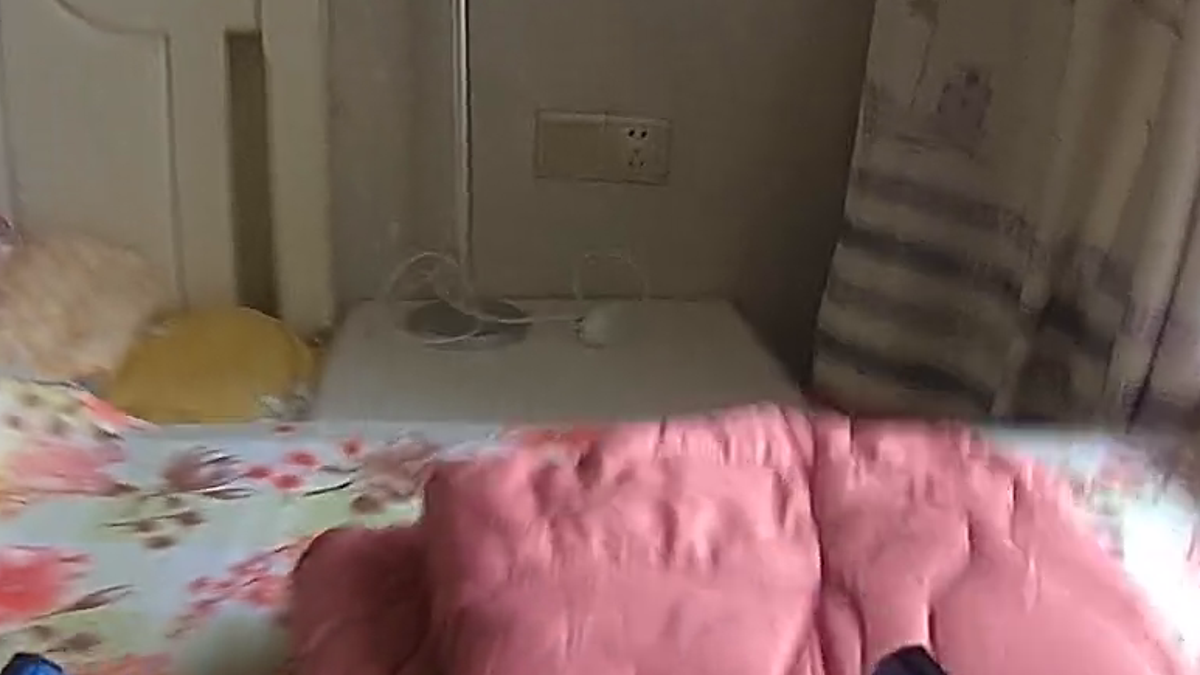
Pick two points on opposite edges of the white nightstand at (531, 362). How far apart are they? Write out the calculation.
True size ~ 55.4 cm
Endpoints: (324, 365), (774, 360)
Apparent size = sqrt((774 - 324)**2 + (365 - 360)**2) = 450 px
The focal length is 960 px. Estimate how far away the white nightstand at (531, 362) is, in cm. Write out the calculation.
Depth = focal length * true size / apparent size = 960 * 55.4 / 450 = 118.2 cm
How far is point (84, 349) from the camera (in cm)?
103.6
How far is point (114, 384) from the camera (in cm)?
106.7
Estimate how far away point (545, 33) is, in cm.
119.8
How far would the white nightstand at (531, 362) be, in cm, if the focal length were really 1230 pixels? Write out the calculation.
Depth = focal length * true size / apparent size = 1230 * 55.4 / 450 = 151.4 cm
